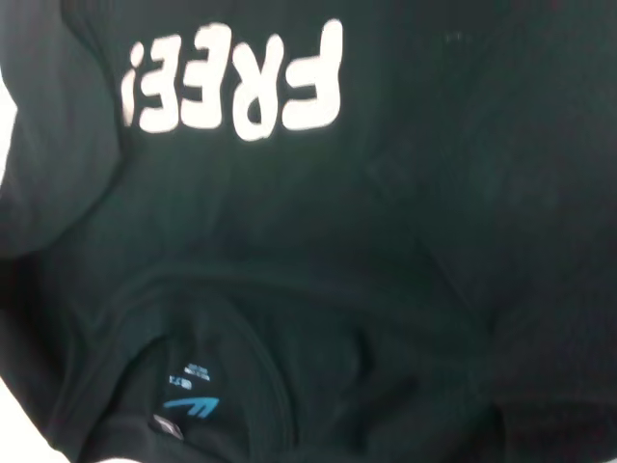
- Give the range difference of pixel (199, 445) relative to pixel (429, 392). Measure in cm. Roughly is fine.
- 8 cm
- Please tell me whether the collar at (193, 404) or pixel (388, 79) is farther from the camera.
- the collar at (193, 404)
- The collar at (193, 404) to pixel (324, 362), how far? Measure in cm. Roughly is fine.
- 9 cm
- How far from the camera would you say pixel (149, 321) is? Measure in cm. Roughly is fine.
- 34 cm
